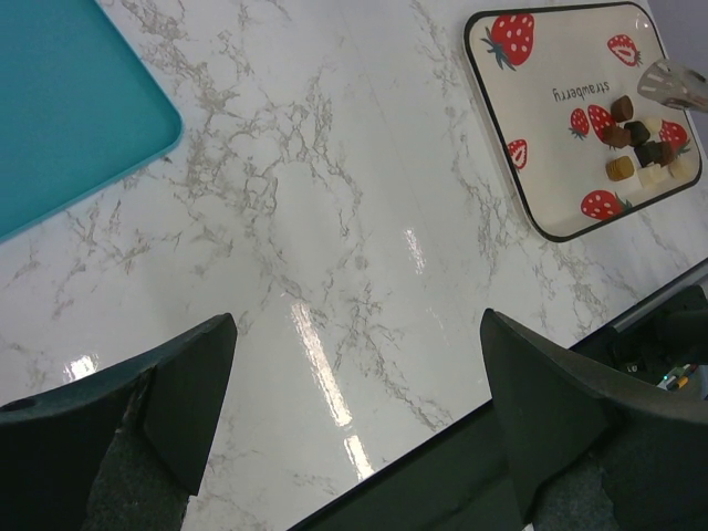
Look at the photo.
ok so the surface at column 481, row 25 and the surface at column 652, row 29, which one is further away from the camera in this shot -> The surface at column 652, row 29.
Does the surface at column 528, row 318 or the surface at column 341, row 271 sit farther from the camera? -> The surface at column 528, row 318.
Checking: how far is the surface at column 652, row 29 from the surface at column 333, row 300? Report lengths in inches. -> 24.3 inches.
